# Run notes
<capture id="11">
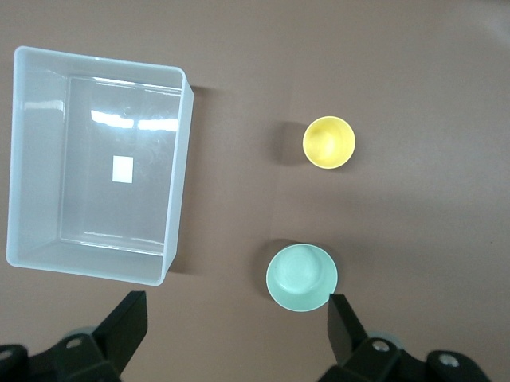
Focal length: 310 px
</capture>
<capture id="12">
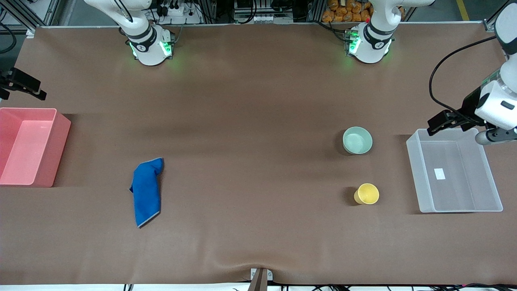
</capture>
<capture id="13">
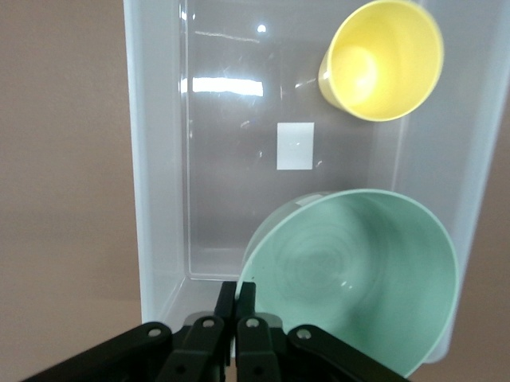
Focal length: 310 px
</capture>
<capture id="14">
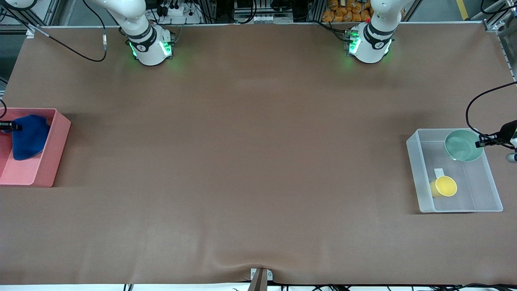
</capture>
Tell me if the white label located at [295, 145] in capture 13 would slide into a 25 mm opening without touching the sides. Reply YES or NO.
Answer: NO.
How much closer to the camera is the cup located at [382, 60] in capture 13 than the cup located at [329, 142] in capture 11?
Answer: 266 mm.
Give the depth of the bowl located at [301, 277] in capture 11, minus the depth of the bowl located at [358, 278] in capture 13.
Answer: 351 mm.
